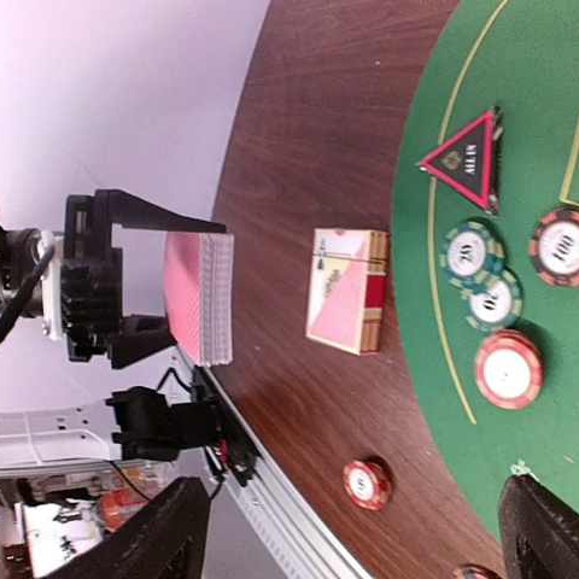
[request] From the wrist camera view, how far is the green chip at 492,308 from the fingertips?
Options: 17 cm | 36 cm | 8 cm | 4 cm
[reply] 17 cm
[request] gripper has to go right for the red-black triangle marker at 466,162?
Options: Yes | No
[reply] Yes
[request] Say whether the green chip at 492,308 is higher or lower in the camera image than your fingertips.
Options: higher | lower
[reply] higher
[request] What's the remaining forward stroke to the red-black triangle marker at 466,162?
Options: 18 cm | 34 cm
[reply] 18 cm
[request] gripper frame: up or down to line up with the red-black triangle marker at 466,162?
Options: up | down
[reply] up
